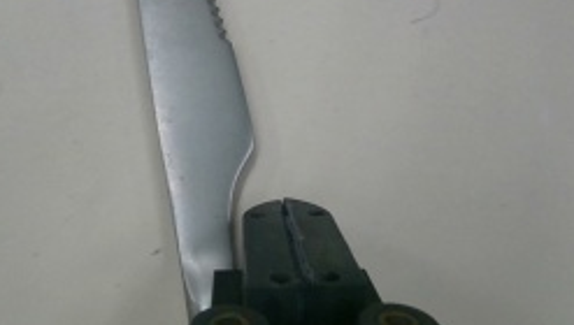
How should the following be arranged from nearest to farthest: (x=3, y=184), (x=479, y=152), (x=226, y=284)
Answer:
1. (x=226, y=284)
2. (x=3, y=184)
3. (x=479, y=152)

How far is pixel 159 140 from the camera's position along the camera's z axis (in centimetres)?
11.6

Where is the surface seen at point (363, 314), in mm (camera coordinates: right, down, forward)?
(11, 22, 72)

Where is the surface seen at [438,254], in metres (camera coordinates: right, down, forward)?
(0.035, 0.022, 0.120)

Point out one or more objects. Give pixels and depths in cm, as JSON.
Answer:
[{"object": "knife", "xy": [198, 117], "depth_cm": 11.9}]

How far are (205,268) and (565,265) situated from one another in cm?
8.6

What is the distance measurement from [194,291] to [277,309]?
0.037 meters

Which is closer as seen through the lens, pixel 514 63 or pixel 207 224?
pixel 207 224

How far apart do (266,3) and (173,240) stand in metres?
0.064

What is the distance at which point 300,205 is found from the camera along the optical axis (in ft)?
0.377

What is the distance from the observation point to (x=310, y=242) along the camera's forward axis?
8.5cm

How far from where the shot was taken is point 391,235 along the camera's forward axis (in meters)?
0.119

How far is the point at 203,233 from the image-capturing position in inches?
4.34

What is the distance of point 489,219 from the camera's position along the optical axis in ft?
0.409

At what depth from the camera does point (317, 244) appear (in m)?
0.085

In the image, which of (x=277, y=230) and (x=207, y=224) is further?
(x=207, y=224)

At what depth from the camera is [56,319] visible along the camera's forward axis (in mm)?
101
